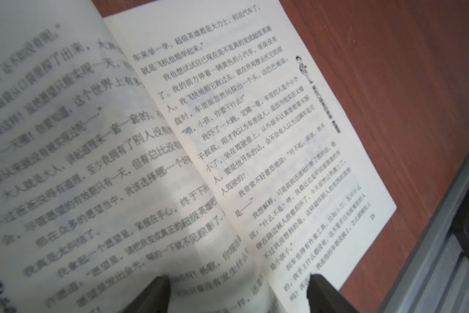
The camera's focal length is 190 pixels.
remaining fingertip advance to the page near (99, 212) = 0.4 in.
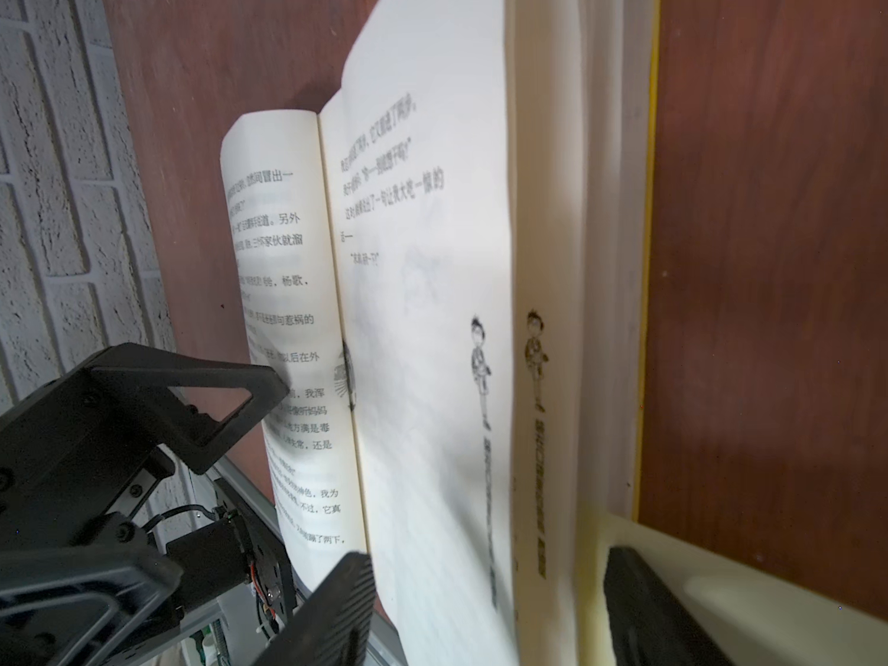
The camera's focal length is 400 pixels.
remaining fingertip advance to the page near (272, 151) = 4.4 in.
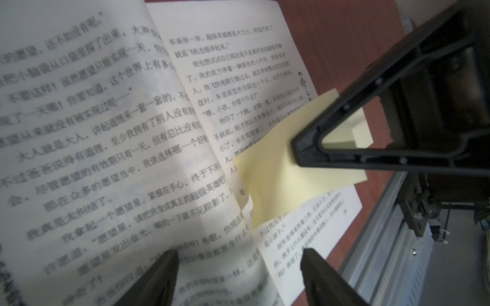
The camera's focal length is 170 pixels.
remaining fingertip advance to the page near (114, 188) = 0.4 in.
